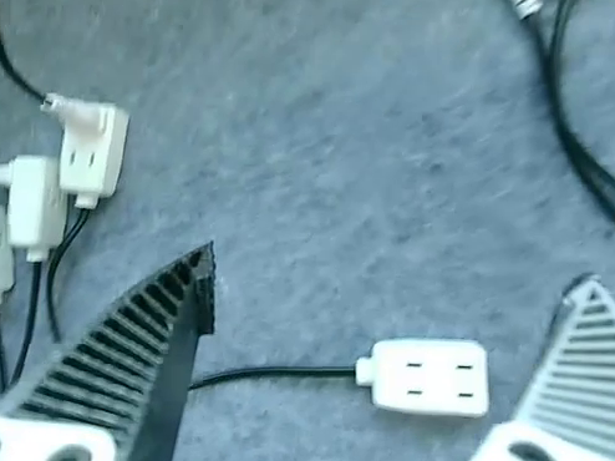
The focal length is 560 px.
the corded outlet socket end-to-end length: 57mm.
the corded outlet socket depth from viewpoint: 251mm.
